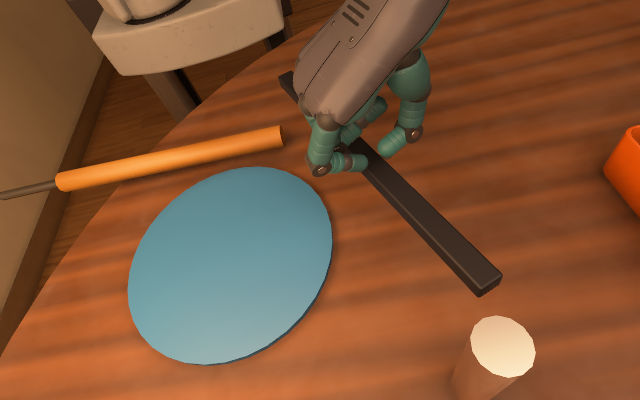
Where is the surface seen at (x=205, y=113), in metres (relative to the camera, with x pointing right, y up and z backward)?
(-0.158, 0.120, -0.500)

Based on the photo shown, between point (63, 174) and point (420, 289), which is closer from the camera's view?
point (420, 289)

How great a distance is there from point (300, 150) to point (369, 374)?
9.74 inches

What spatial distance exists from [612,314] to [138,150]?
1868 millimetres

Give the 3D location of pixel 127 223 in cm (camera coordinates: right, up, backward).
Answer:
(-22.0, -2.7, -41.3)

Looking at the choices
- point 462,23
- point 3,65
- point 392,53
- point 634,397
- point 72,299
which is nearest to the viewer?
point 392,53

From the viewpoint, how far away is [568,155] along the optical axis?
1.116 ft

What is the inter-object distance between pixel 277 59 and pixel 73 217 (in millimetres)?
1476

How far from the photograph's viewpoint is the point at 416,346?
0.28 m

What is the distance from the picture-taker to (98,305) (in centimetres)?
35.8

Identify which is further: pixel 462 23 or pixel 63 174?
pixel 462 23

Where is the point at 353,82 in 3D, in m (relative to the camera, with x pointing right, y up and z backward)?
(0.020, 0.069, -0.212)

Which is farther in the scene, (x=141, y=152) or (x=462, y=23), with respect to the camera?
(x=141, y=152)

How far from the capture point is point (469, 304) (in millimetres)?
284

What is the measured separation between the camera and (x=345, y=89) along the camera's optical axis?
0.21 metres

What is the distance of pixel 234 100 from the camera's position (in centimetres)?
50.3

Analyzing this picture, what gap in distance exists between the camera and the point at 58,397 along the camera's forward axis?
1.026 ft

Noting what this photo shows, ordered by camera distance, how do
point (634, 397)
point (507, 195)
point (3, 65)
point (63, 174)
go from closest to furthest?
point (634, 397), point (507, 195), point (63, 174), point (3, 65)

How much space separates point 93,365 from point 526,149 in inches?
17.76

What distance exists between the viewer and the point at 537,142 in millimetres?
356

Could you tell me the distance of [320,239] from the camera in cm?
33.7

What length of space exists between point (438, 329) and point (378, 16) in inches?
8.82

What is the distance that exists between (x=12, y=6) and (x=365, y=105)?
83.88 inches
